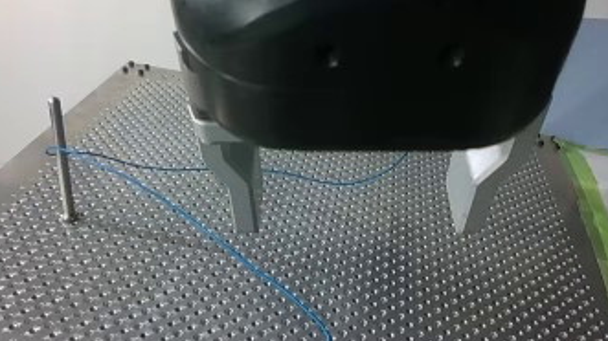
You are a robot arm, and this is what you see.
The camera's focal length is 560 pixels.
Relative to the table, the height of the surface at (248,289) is 0.0 cm.
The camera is 43.4 cm above the table.
